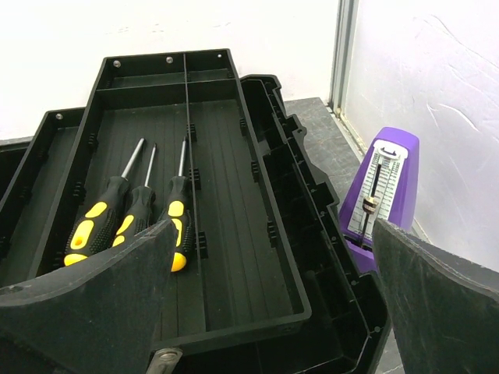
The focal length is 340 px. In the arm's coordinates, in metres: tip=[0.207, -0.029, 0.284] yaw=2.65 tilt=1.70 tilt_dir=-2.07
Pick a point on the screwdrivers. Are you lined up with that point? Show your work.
Screwdrivers: pixel (130, 219)
Spot straight below the gripper: (279, 314)
Gap right in the picture ~ -0.100 m
Gap up in the picture ~ 0.056 m
Picture right, in the arm's axes = (cos(yaw), sin(yaw)) = (cos(2.65), sin(2.65)) = (-0.882, 0.472)
Picture up, in the arm's axes = (-sin(yaw), cos(yaw)) = (-0.472, -0.882)
Move = gap right * picture right + gap up * picture up = -0.100 * (-0.882, 0.472) + 0.056 * (-0.472, -0.882) = (0.062, -0.097) m
Goal = tip + move = (0.207, -0.029) + (0.062, -0.097) = (0.269, -0.126) m
Length of the move = sqrt(0.062**2 + (-0.097)**2) = 0.115 m
Lined up (within 0.02 m)? 0.115 >= 0.02, so no
